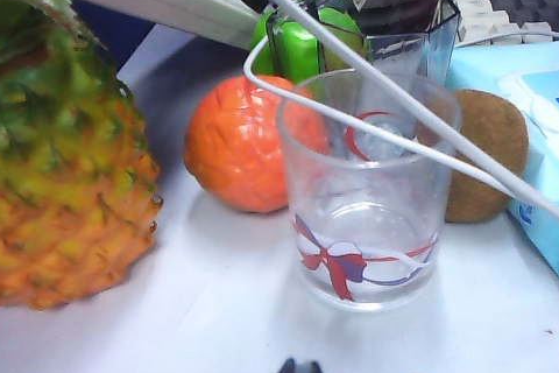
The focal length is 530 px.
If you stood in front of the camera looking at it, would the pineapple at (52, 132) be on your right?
yes
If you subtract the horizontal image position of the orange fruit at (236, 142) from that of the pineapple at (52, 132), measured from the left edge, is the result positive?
no
